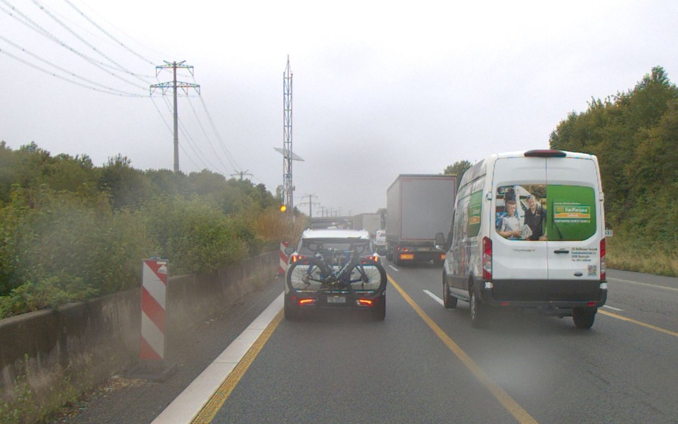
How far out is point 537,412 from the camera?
7330mm

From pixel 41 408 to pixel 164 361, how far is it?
8.79 ft

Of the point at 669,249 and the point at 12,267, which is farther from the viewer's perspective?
the point at 669,249

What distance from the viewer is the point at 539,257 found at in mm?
12765

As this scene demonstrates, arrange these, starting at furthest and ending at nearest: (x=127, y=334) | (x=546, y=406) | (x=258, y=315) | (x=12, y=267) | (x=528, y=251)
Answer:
(x=258, y=315) → (x=528, y=251) → (x=127, y=334) → (x=12, y=267) → (x=546, y=406)

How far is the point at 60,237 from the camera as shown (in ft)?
30.7

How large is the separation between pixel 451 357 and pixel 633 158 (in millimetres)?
49833

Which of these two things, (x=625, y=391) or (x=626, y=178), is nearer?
(x=625, y=391)

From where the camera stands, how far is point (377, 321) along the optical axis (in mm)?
13671

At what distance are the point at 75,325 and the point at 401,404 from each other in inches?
122

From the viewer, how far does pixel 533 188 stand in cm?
1286

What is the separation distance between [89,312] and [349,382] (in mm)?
2700

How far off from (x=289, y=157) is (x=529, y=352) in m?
46.3

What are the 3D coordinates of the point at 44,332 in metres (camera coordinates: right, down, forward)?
(-2.46, 0.96, 7.16)

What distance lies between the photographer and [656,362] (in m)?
10.1

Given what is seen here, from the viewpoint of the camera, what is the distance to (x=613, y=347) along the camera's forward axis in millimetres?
11630

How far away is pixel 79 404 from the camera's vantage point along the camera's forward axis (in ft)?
24.0

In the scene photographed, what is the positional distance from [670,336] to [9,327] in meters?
9.87

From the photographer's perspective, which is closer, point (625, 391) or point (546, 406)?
point (546, 406)

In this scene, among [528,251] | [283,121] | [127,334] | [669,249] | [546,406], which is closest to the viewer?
[546,406]

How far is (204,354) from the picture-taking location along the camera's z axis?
10.7 metres

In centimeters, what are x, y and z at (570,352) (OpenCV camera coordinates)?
(303, 174, 1096)

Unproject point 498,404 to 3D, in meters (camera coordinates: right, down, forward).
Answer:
(1.46, 1.67, 7.69)
